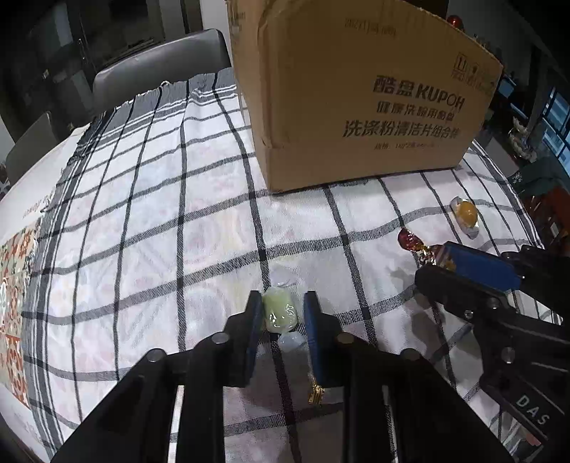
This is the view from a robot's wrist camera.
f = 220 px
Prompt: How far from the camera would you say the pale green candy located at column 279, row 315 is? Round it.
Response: 5 inches.

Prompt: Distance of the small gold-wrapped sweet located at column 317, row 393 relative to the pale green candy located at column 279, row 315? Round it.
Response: 2 inches.

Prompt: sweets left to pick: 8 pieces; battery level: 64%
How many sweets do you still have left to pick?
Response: I have 8 pieces left to pick.

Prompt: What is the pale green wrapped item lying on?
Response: It is lying on the checked cloth.

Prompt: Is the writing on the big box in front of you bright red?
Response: No, the writing is dark.

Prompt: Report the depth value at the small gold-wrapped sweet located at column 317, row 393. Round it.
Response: 4 inches.

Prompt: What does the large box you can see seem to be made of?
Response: It seems to be made of brown cardboard.

